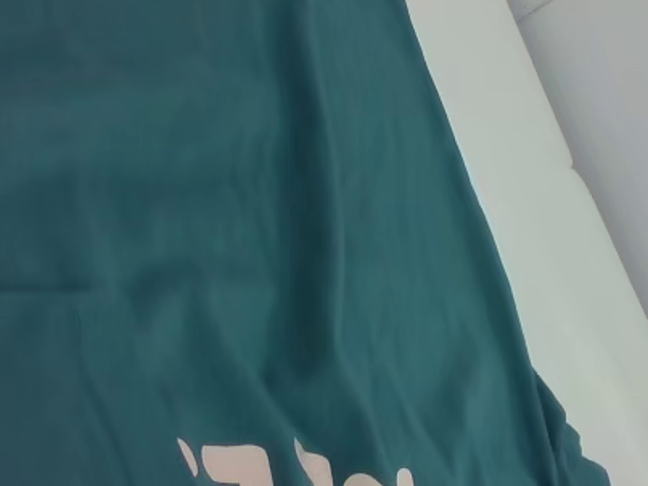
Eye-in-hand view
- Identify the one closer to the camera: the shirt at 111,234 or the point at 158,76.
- The shirt at 111,234.
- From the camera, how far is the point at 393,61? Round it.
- 62 centimeters.
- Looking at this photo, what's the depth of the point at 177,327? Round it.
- 33 centimeters.
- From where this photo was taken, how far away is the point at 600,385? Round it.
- 68 centimeters.
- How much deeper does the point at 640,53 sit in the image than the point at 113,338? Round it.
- 64 centimeters.
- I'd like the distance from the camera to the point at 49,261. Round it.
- 29 centimeters.
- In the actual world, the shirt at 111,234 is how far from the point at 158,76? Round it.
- 9 centimeters.
